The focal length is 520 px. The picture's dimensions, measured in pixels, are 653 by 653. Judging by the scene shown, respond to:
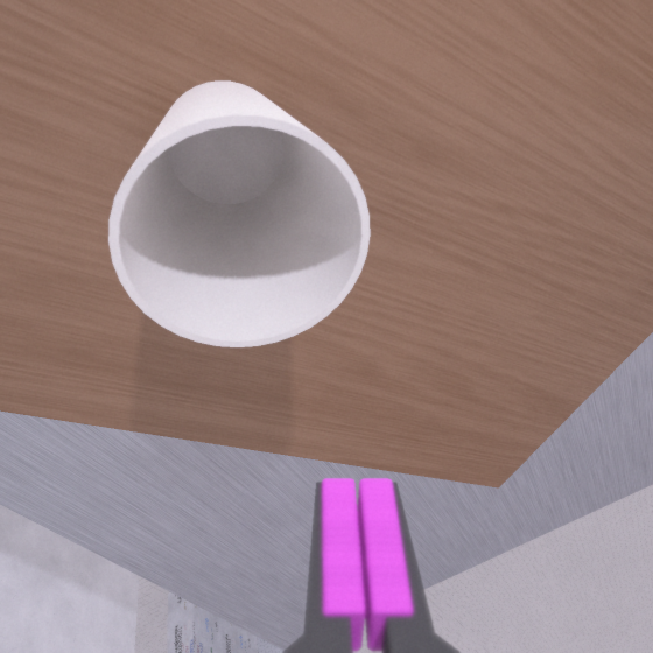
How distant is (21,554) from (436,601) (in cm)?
189.6

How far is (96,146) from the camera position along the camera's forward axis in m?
0.237

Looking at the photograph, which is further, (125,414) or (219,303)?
(125,414)

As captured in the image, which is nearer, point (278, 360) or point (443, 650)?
point (443, 650)

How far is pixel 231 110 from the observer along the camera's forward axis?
0.510ft

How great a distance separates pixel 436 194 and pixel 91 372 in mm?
227

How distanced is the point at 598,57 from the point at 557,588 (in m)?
2.609

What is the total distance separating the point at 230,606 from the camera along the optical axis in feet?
1.722

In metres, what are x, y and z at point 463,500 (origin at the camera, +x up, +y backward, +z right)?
(-0.167, -0.499, 0.131)

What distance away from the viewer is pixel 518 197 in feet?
0.995

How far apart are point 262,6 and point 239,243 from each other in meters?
0.099

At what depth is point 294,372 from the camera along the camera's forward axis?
0.348 metres

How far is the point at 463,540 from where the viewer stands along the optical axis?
0.548 meters

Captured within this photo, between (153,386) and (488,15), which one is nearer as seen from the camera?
(488,15)

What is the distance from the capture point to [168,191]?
9.13 inches

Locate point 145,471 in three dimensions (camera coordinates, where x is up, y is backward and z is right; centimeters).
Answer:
(-10.5, -37.6, -13.1)

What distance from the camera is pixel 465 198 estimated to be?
0.296 meters

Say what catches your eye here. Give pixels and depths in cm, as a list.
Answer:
- cup [237, 222]: 25.2 cm
